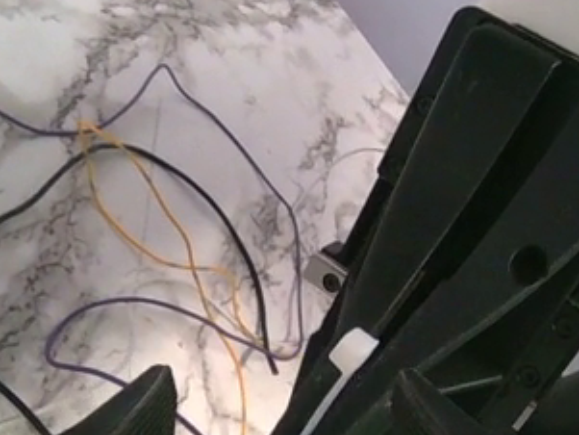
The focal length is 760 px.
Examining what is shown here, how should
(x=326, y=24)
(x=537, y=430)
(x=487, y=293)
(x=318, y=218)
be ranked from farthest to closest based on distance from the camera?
(x=326, y=24), (x=537, y=430), (x=318, y=218), (x=487, y=293)

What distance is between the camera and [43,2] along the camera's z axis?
0.358 meters

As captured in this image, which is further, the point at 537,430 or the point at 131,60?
the point at 537,430

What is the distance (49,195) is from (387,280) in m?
0.171

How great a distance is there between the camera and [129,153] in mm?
349

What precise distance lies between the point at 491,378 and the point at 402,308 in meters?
0.044

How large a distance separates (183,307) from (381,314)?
165 mm

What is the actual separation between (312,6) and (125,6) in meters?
0.243

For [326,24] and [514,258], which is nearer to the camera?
[514,258]

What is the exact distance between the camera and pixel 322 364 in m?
0.167

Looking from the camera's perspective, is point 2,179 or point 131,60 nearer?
point 2,179

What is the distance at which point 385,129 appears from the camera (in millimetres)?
607

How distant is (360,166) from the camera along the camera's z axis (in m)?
0.533

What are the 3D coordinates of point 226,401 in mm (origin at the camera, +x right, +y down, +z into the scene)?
(-26, 77, 310)

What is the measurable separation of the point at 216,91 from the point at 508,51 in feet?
0.923

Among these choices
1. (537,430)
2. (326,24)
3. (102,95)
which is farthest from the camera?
(326,24)

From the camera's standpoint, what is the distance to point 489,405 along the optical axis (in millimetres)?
202

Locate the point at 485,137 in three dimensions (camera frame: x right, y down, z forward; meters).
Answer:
(0.045, -0.018, 0.174)

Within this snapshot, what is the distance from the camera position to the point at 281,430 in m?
0.162

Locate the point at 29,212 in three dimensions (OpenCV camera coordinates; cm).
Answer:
(-9.7, -0.1, 28.4)

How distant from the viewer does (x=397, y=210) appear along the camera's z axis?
17.7 cm

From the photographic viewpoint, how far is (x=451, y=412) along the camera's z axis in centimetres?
11.6
